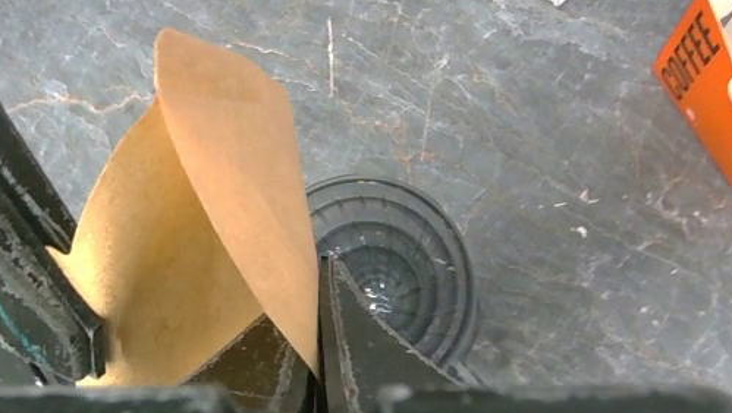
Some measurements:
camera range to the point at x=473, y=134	0.474 m
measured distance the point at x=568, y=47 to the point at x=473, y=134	0.096 m
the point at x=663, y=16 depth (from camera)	0.471 m
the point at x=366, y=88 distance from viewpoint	0.495 m
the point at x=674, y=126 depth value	0.454 m
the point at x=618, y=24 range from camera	0.476 m
